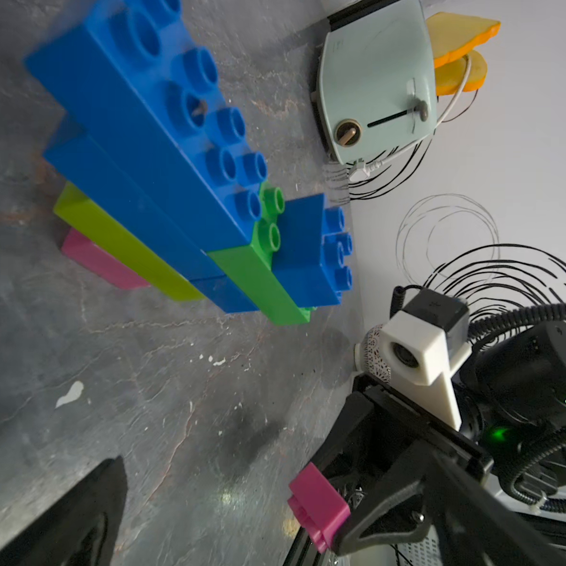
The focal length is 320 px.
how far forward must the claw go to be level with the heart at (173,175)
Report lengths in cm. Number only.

2.5

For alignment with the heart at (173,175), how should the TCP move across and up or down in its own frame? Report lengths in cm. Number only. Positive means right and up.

[-2.6, 7.5]

